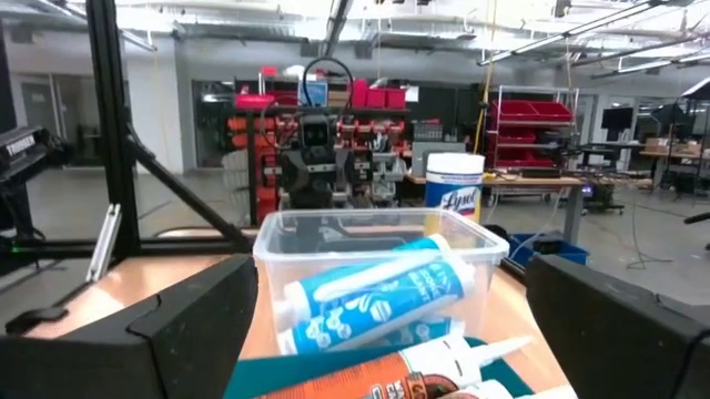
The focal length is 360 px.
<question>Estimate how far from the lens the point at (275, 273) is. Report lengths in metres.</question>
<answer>Approximately 0.338 m</answer>
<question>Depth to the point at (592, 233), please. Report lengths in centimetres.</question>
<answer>Approximately 354.1 cm</answer>
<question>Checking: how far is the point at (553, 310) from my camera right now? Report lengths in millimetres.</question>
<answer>Approximately 91 mm</answer>
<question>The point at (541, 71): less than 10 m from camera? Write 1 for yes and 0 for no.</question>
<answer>1</answer>
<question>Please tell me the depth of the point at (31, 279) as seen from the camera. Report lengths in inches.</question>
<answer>Approximately 99.0 in</answer>
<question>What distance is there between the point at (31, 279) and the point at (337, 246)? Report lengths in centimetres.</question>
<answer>Approximately 306.7 cm</answer>
